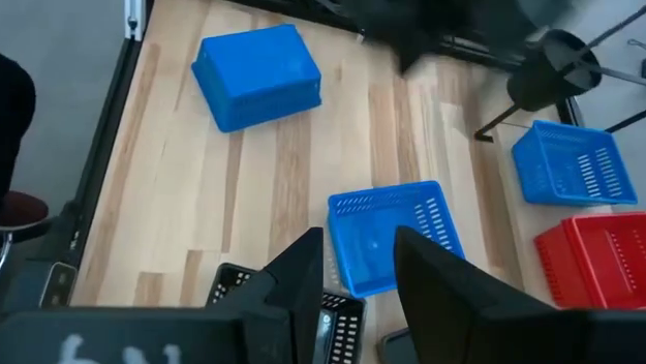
Along the camera's viewing axis, the surface at (619, 266) is 470 millimeters out.
Measured from the camera, the farther of the surface at (47, 244) and the surface at (383, 199) is the surface at (383, 199).
When the surface at (171, 120) and the surface at (458, 167) are compared by distance to the camera, the closer is the surface at (171, 120).
The straight-line distance between the surface at (171, 120) and the surface at (383, 199) is 290 millimeters.
The surface at (467, 279) lies at roughly 68 millimeters from the camera.
The distance of the surface at (454, 133) from the surface at (619, 266) is about 298 millimeters.
